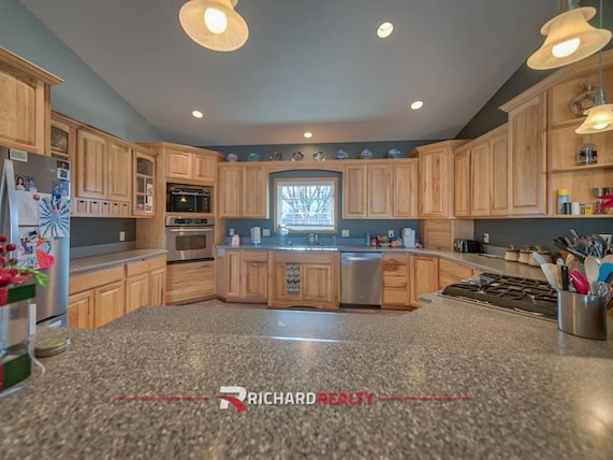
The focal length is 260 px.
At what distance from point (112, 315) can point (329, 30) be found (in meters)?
3.60

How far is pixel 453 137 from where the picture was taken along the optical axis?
14.2 ft

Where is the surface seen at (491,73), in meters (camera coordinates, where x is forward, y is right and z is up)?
(3.24, 2.16, 1.84)

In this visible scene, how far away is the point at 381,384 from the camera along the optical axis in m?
0.48

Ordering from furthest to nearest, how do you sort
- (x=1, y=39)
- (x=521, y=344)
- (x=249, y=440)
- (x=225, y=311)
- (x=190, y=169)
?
(x=190, y=169)
(x=1, y=39)
(x=225, y=311)
(x=521, y=344)
(x=249, y=440)

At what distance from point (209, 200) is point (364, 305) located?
9.57 ft

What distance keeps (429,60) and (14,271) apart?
3775 mm

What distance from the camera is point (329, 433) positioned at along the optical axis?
366 mm

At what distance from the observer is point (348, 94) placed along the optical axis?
352 centimetres

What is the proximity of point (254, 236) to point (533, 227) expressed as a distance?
12.0 ft

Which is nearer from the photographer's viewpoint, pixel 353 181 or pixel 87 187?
pixel 87 187

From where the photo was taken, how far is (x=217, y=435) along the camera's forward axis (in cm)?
35

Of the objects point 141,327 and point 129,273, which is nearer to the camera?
point 141,327

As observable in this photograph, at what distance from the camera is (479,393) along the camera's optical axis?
46 cm

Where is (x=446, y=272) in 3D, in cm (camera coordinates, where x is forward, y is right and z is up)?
(337, 172, -53)

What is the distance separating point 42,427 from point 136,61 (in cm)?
380

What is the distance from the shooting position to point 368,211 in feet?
13.9

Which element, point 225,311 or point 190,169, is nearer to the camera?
point 225,311

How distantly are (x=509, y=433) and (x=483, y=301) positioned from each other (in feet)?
3.85

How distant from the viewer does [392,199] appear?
418 centimetres

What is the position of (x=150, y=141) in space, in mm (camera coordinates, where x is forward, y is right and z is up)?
(4088, -2486, 1409)

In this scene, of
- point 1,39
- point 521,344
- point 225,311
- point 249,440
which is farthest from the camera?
point 1,39

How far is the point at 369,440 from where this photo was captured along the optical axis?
36 centimetres
